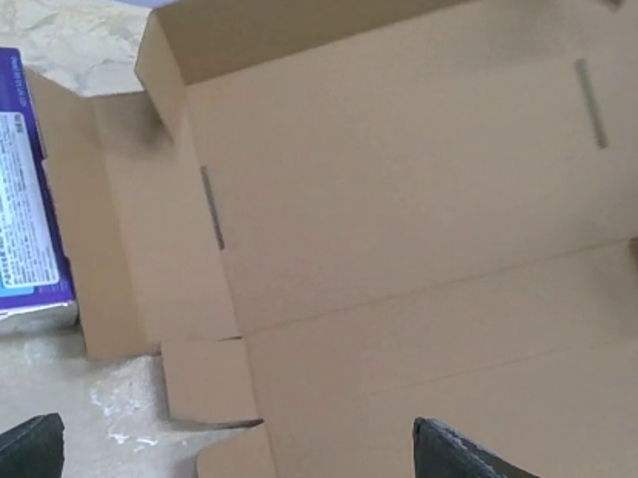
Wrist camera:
- Suppose two grippers wait at opposite side edges of the image. Which one, left or right, has the shorter reach to the purple carton at column 28, row 289?
- left
- For the purple carton at column 28, row 289 to be kept by the crop, which half of the frame should be trimmed off, left or right?
- right
